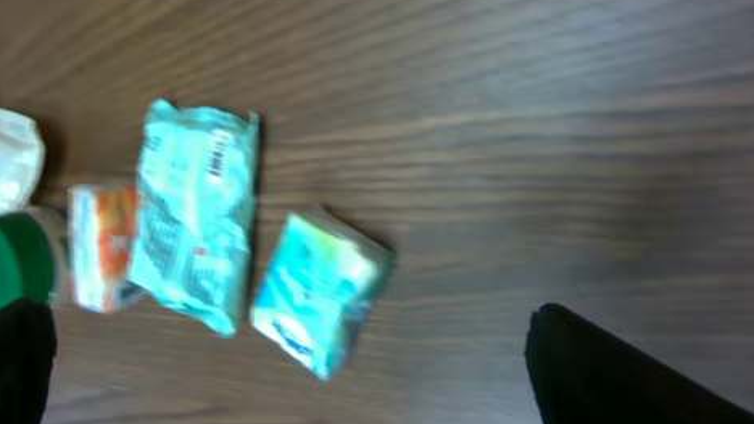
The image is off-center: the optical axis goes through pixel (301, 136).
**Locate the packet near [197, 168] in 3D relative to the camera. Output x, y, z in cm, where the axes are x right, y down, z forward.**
(-6.1, 1.9, 30.6)

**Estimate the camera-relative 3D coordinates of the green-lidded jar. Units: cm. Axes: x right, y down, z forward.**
(-16.6, 7.2, 29.6)

